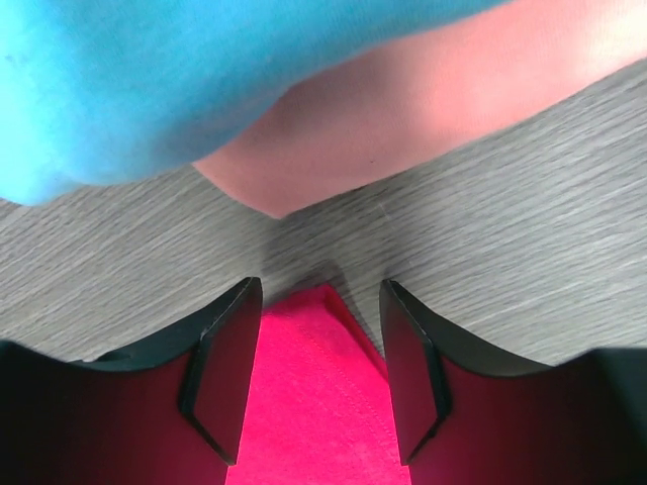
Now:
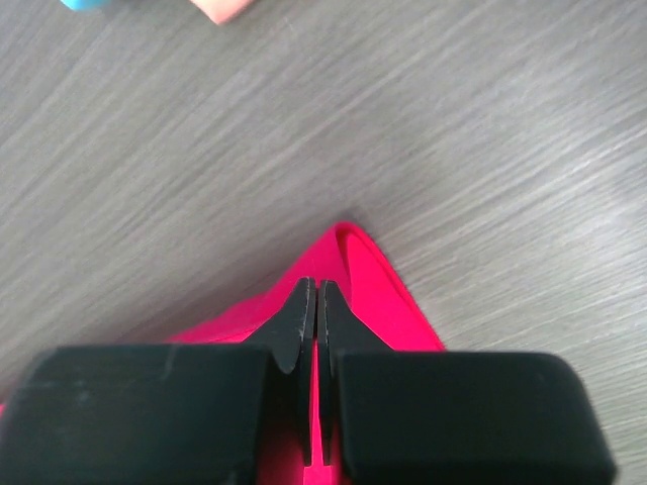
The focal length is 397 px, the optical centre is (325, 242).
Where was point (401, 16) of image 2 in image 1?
[559, 233]
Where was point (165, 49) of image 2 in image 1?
[176, 209]
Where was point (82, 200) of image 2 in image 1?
hidden
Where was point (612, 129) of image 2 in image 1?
out of view
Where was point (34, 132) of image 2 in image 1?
out of view
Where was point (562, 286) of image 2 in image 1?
out of view
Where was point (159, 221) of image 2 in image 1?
hidden
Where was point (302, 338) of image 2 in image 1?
on the gripper
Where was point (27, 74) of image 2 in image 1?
out of view
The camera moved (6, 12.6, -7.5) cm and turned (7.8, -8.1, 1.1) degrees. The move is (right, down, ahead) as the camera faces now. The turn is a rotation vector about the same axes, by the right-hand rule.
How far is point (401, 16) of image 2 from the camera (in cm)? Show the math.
In image 1: (559, 233)
Lens distortion: small
Without the rotation = (559, 233) rotated by (-7.8, 8.1, -1.1) degrees = (644, 284)
Disparity in y = 284 − 16 = 268 px
Pixels from centre = 284 − 242 = 42 px
Depth = (focal length × move down − pixels from centre × move ahead) ÷ disparity = (397 × 12.6 − 42 × (-7.5)) ÷ 268 = (5002.2 − (-315)) ÷ 268 = 5317.2 ÷ 268 = 19.8 cm
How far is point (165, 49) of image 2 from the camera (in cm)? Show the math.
In image 1: (176, 209)
Lens distortion: small
Without the rotation = (176, 209) rotated by (-7.8, 8.1, -1.1) degrees = (237, 266)
Disparity in y = 266 − 49 = 217 px
Pixels from centre = 266 − 242 = 24 px
Depth = (focal length × move down − pixels from centre × move ahead) ÷ disparity = (397 × 12.6 − 24 × (-7.5)) ÷ 217 = (5002.2 − (-180)) ÷ 217 = 5182.2 ÷ 217 = 23.9 cm
